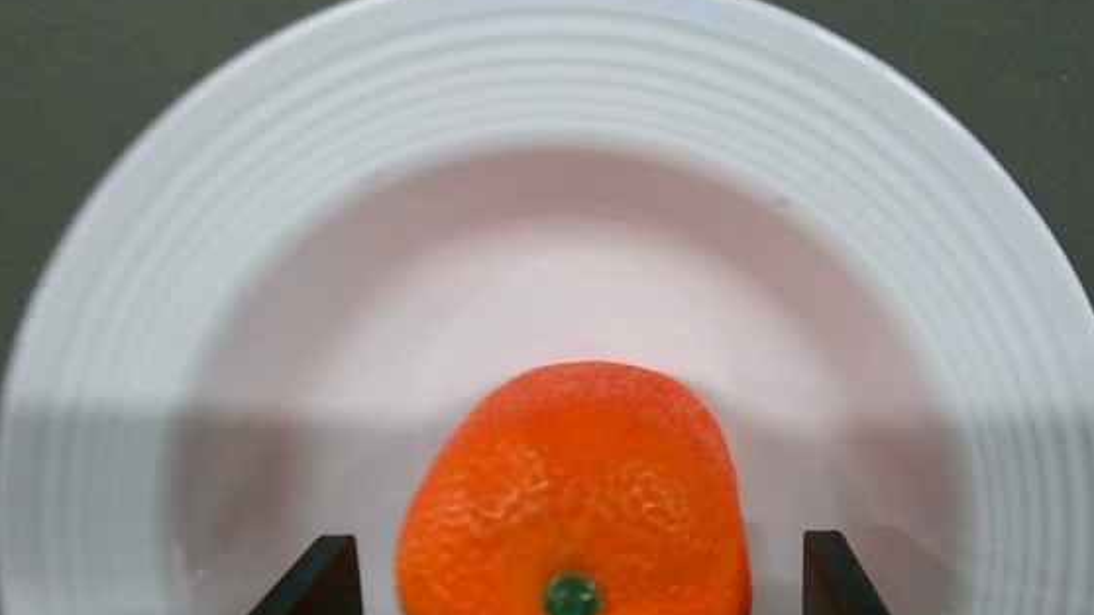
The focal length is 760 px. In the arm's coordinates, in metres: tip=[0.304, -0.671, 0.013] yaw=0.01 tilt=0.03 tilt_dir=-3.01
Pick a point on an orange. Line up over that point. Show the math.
Orange: at (572, 557)
Where the gripper would land: (584, 582)
Offset right in the picture ≈ 0.002 m
Offset up in the picture ≈ 0.024 m
Picture right, in the arm's axes = (cos(yaw), sin(yaw)) = (cos(0.01), sin(0.01)) = (1.000, 0.010)
Picture up, in the arm's axes = (-sin(yaw), cos(yaw)) = (-0.010, 1.000)
Move = offset right · picture right + offset up · picture up = 0.002 · (1.000, 0.010) + 0.024 · (-0.010, 1.000) = (0.002, 0.024) m
Target = tip + move = (0.304, -0.671) + (0.002, 0.024) = (0.306, -0.647) m
Length of the move = √(0.002² + 0.024²) = 0.024 m
Lined up to begin with (within 0.02 m)? 0.024 ≥ 0.02, so no
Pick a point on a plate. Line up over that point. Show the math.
Plate: at (476, 177)
Where the gripper would land: (584, 582)
Offset right in the picture ≈ -0.020 m
Offset up in the picture ≈ 0.086 m
Picture right, in the arm's axes = (cos(yaw), sin(yaw)) = (cos(0.01), sin(0.01)) = (1.000, 0.010)
Picture up, in the arm's axes = (-sin(yaw), cos(yaw)) = (-0.010, 1.000)
Move = offset right · picture right + offset up · picture up = -0.020 · (1.000, 0.010) + 0.086 · (-0.010, 1.000) = (-0.021, 0.086) m
Target = tip + move = (0.304, -0.671) + (-0.021, 0.086) = (0.283, -0.585) m
Length of the move = √((-0.021)² + 0.086²) = 0.089 m
Lined up to begin with (within 0.02 m)? 0.089 ≥ 0.02, so no
